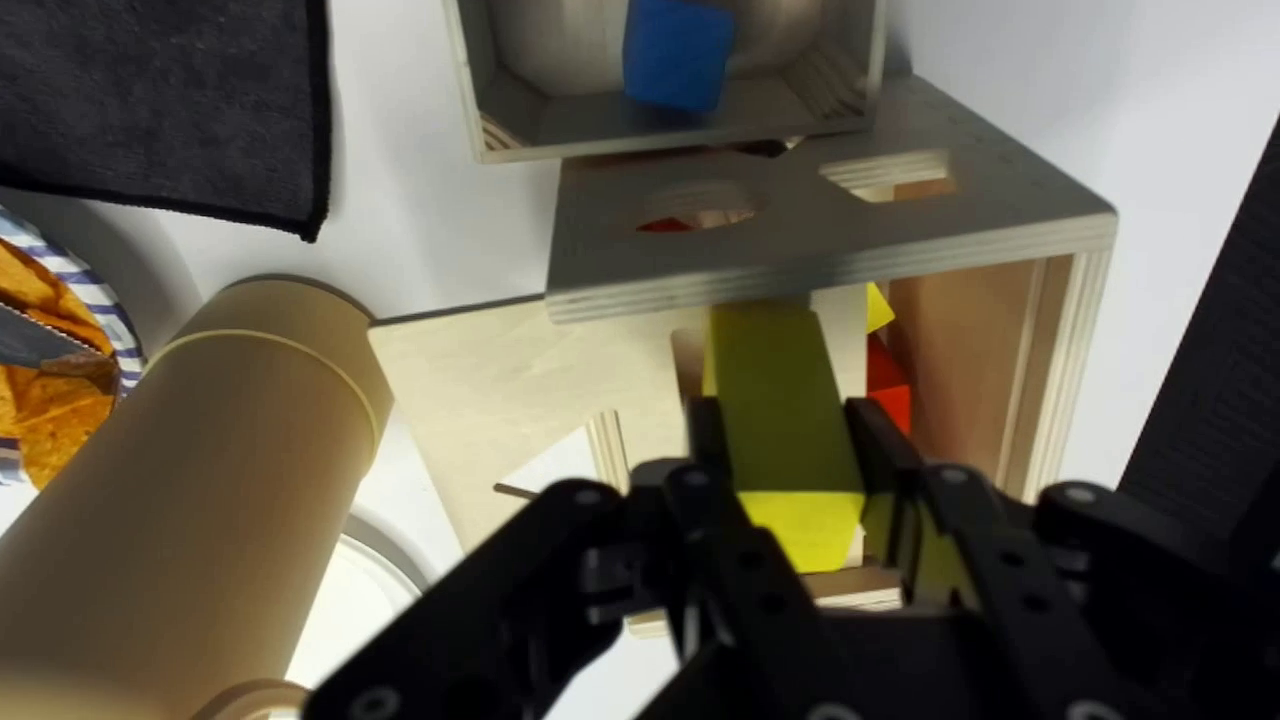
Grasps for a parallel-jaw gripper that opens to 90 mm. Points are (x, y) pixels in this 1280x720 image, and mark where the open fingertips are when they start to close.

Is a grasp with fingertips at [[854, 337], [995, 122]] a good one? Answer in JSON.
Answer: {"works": true}

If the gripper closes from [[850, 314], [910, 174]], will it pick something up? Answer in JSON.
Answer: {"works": true}

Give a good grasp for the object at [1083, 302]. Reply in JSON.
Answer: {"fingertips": [[826, 350], [942, 127]]}

